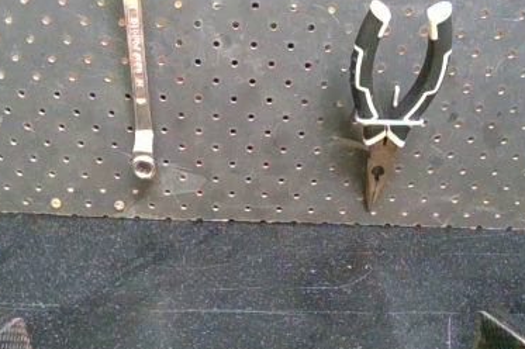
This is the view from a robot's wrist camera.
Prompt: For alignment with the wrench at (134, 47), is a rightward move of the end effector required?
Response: No.

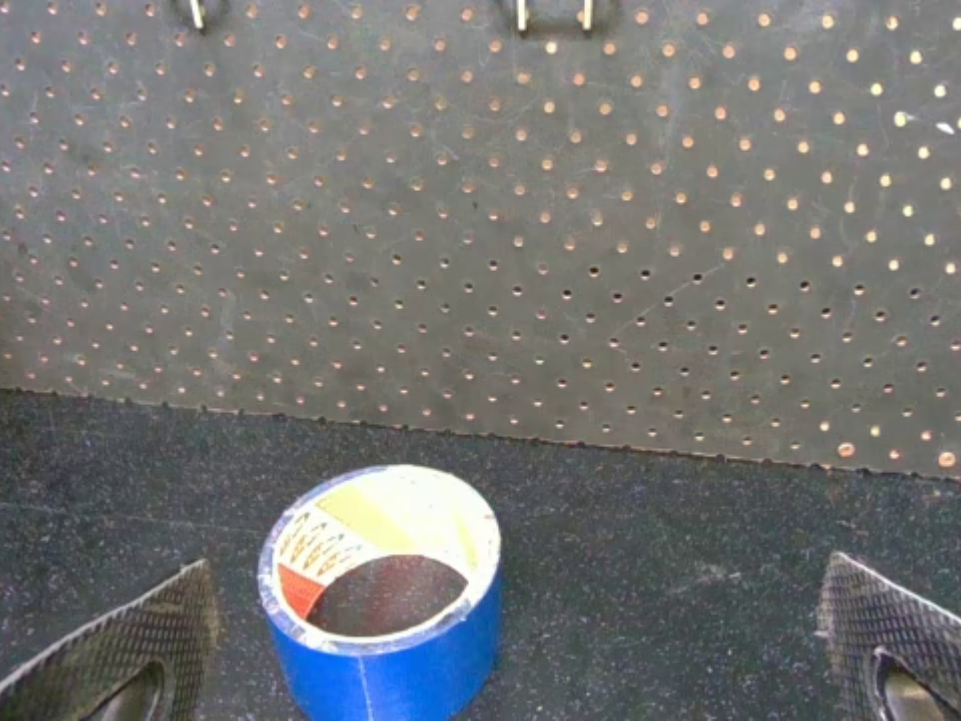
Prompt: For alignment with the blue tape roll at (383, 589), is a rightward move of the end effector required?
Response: No.

